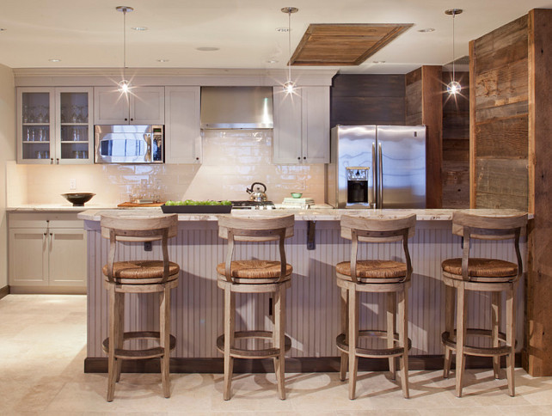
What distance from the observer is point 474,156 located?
492 cm

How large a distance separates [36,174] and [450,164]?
4598mm

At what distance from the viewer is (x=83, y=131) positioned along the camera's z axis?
6.73 m

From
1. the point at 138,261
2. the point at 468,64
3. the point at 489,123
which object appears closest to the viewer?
the point at 138,261

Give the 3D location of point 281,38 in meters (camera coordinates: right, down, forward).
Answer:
(0.05, -1.38, 5.06)

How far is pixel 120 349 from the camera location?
3.73 m

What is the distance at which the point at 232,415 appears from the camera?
3438mm

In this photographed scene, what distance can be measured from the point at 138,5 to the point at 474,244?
2.73 meters

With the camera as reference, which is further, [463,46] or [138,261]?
[463,46]

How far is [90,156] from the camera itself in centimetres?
673

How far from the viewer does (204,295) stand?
411 centimetres

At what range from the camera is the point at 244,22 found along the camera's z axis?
4.55m

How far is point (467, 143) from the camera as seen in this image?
6.62m

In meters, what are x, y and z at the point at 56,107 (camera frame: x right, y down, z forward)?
(-2.36, -1.08, 6.70)

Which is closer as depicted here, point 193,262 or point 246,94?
point 193,262

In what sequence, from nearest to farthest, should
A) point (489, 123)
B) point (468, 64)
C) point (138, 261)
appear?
1. point (138, 261)
2. point (489, 123)
3. point (468, 64)

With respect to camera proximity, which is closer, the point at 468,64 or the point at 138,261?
the point at 138,261

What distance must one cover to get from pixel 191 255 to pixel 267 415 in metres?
1.18

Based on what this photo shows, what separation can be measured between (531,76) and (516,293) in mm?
1421

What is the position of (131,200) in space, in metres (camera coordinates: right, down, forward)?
(-1.62, -0.08, 6.94)

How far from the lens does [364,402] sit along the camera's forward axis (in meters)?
3.63

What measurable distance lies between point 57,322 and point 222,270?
2.52m

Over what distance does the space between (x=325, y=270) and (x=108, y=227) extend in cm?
145
